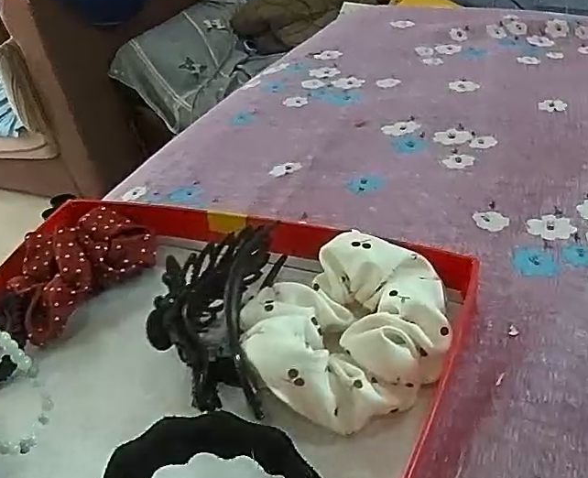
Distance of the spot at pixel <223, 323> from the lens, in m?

0.226 metres

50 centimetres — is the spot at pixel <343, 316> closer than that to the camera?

yes

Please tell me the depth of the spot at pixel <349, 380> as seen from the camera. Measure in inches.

8.0 inches

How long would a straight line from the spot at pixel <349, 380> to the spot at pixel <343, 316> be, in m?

0.035 metres

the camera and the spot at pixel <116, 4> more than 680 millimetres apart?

yes

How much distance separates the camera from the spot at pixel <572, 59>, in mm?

468 millimetres

